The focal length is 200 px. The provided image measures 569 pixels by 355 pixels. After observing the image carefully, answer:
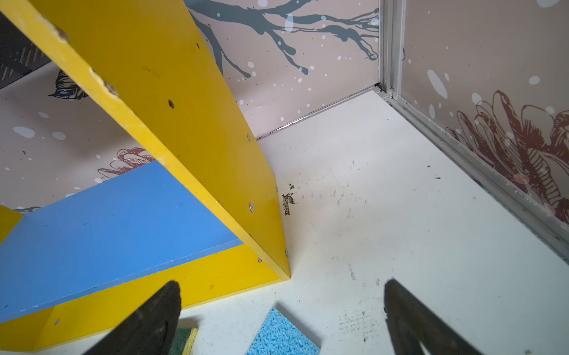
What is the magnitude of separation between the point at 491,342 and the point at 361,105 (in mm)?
434

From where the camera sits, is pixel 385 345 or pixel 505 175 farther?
pixel 505 175

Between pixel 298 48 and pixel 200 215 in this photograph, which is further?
pixel 298 48

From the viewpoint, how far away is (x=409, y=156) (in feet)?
1.226

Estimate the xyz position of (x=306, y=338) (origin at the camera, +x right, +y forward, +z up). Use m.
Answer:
(0.027, 0.253, -0.184)

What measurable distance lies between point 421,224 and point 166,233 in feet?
1.142

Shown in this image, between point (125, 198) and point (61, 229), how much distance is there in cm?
12.4

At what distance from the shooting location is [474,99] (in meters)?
0.337

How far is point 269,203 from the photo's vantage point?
0.328 meters

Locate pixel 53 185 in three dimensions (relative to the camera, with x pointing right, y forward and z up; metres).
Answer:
(-0.656, 0.571, -0.020)

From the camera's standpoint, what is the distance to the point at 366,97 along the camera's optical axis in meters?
0.514

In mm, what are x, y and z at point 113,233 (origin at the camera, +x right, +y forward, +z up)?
(-240, 285, -73)

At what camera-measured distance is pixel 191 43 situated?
0.214 m

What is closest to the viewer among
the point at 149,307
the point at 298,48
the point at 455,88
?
the point at 149,307

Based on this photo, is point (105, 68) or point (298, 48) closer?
point (105, 68)

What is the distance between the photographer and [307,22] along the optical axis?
44.1 centimetres

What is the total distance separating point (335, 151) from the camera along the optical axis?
439 mm

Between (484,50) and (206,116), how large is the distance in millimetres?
389

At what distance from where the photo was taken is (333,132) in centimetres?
47.8

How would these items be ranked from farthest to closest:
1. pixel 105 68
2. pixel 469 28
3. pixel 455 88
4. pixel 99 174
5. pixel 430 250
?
pixel 99 174
pixel 455 88
pixel 469 28
pixel 430 250
pixel 105 68

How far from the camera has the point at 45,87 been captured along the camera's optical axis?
0.427m

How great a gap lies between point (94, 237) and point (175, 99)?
27.6 cm

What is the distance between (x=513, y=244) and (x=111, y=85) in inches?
16.32
